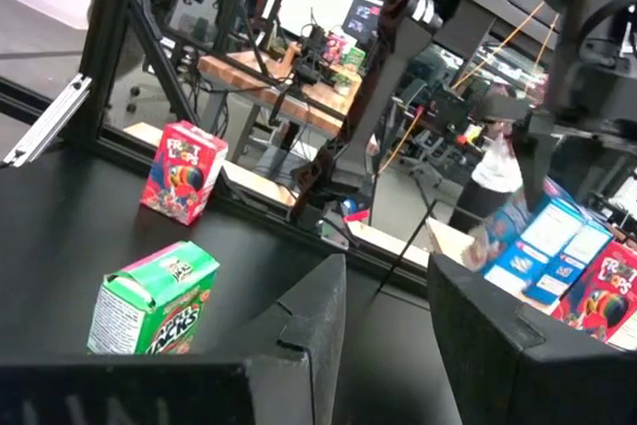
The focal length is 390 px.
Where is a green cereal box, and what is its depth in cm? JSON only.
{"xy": [153, 295], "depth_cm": 24.1}
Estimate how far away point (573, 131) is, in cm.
34.8
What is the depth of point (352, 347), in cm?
48.2
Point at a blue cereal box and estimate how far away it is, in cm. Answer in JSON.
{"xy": [559, 276], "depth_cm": 47.5}
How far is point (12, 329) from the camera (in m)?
0.307
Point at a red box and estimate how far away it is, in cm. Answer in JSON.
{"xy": [190, 157], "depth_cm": 49.5}
